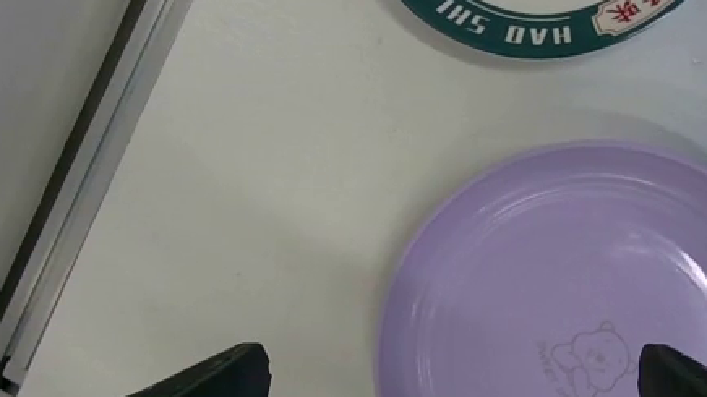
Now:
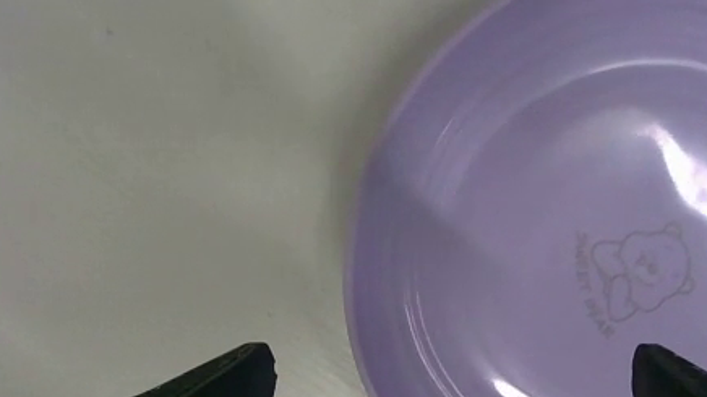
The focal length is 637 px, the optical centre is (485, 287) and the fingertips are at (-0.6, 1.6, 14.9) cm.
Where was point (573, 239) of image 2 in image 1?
[535, 347]
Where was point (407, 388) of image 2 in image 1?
out of view
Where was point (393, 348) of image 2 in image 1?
out of view
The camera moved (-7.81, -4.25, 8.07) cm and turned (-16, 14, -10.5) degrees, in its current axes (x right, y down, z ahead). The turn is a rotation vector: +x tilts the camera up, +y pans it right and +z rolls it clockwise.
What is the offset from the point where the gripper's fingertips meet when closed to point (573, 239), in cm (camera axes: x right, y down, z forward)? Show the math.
Same point in image 1: (535, 347)
Lens distortion: small
Without the rotation = (535, 347) rotated by (16, -14, 10.5) degrees = (382, 161)
Disparity in x = 382 - 573 = -191 px
Pixels from centre = 382 - 485 = -103 px
Depth = (focal length · move right - pixels from centre · move ahead) / disparity = (637 · (-7.81) - (-103) · 8.07) / (-191) = (-4974.97 - (-831.21)) / (-191) = -4143.76 / (-191) = 21.7 cm
Right of the camera = (x - centre x) · depth / focal length = (573 - 485) · 21.7 / 637 = 3.0 cm
Down from the camera = (y - centre y) · depth / focal length = (239 - 287) · 21.7 / 637 = -1.6 cm
Offset = (right, down, depth) - fingertips = (3.0, -1.6, 21.7) - (-0.6, 1.6, 14.9) = (3.6, -3.2, 6.8) cm
Between the fingers? no
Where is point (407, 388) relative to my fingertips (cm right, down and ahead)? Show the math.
Same point in image 1: out of view, so can't triangulate
Depth by eye ≈ 21.9 cm
Right of the camera = (x - centre x) · depth / focal length = (407 - 485) · 21.9 / 637 = -2.7 cm
Down from the camera = (y - centre y) · depth / focal length = (388 - 287) · 21.9 / 637 = 3.5 cm
Offset = (right, down, depth) - fingertips = (-2.7, 3.5, 21.9) - (-0.6, 1.6, 14.9) = (-2.1, 1.9, 7.0) cm
Between the fingers? no
